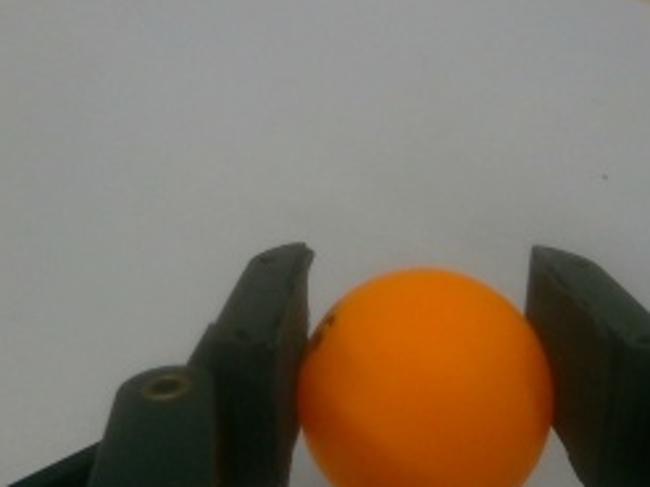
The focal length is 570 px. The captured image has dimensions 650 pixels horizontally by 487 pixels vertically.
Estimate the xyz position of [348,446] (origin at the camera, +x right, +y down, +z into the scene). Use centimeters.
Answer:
(0.3, 2.7, 7.7)

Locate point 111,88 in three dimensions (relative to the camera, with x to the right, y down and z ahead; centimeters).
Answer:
(-8.6, -6.3, 23.9)

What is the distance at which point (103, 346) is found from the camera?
17.2 centimetres

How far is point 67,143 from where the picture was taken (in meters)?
0.222

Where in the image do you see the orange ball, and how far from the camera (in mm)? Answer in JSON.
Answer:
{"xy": [427, 401], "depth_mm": 73}

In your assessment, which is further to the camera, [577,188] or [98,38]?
[98,38]

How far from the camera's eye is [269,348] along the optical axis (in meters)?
0.071

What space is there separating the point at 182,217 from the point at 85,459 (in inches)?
5.40

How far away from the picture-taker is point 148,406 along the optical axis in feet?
0.213

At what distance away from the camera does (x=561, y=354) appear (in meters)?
0.081

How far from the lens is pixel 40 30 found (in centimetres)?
26.5

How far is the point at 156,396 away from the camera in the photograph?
2.64 inches

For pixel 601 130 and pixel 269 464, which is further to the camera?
pixel 601 130

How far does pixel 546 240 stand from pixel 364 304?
123 mm

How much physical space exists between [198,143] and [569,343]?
17.1 cm

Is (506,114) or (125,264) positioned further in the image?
(506,114)

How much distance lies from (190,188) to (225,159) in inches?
0.68

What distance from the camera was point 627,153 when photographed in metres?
0.205
